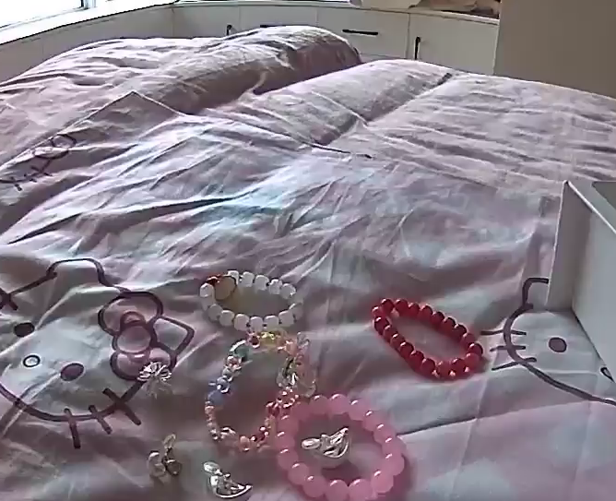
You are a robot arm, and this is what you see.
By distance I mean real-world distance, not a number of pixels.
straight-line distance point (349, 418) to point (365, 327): 3 in.
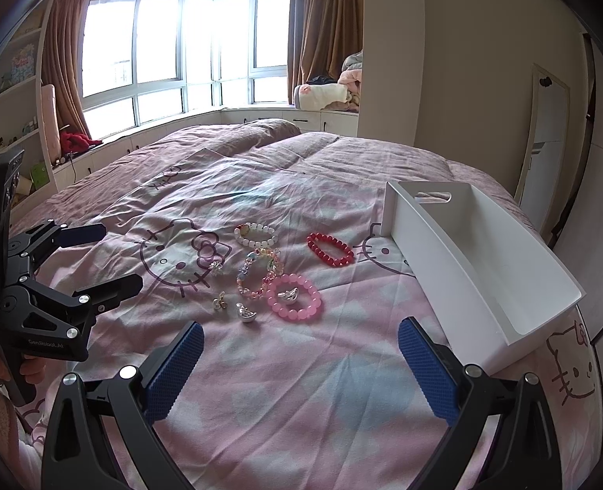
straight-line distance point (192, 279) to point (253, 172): 13 in.
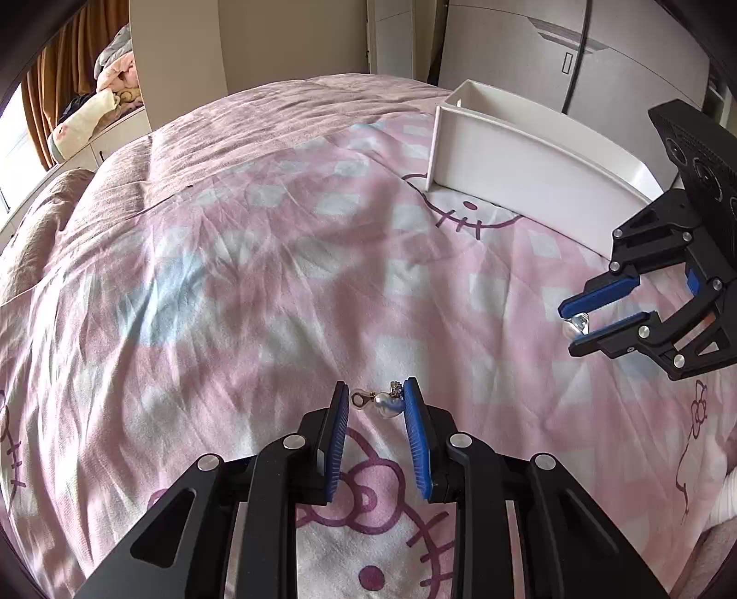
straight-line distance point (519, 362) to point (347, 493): 6 in.
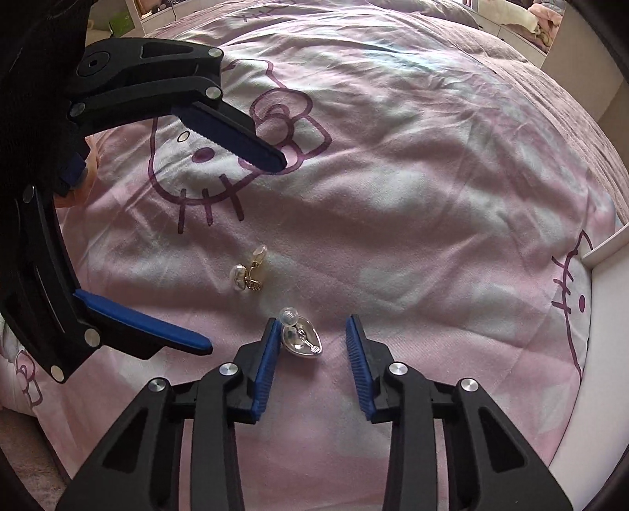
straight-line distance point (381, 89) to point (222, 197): 6 in.
